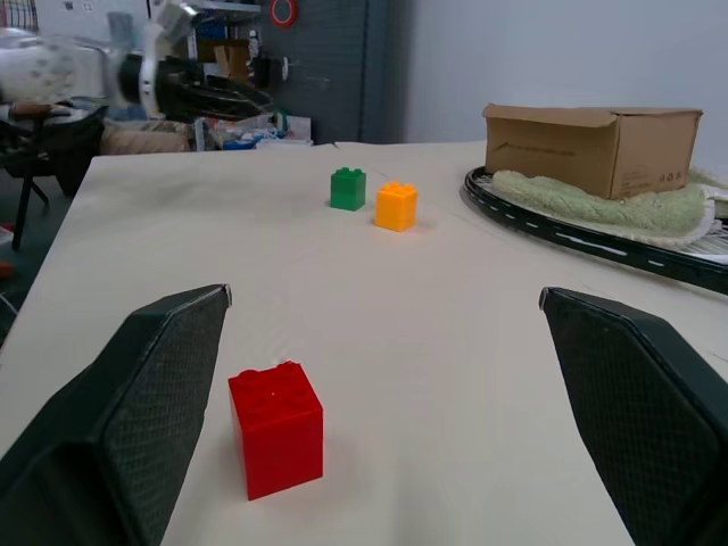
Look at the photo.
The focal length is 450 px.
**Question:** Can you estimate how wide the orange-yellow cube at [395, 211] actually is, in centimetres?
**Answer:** 4.0 centimetres.

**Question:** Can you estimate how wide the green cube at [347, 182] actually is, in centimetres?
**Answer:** 4.0 centimetres.

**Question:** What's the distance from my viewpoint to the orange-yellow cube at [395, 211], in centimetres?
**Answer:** 44.0 centimetres.

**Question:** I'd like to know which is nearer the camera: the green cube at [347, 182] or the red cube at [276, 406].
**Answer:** The red cube.

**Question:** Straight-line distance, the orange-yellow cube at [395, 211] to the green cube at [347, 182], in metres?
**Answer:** 0.076 metres.

